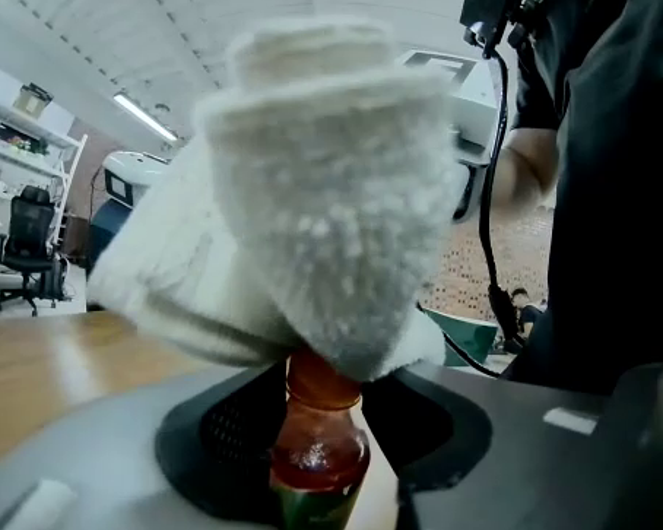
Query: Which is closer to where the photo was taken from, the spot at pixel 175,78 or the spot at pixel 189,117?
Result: the spot at pixel 175,78
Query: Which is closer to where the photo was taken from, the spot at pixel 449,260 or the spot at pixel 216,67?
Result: the spot at pixel 216,67
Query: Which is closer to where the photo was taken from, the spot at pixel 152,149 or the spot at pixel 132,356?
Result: the spot at pixel 132,356
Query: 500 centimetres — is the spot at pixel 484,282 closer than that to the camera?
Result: yes
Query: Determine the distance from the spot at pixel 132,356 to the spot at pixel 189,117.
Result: 412 centimetres
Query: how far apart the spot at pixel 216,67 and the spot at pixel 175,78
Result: 67 centimetres
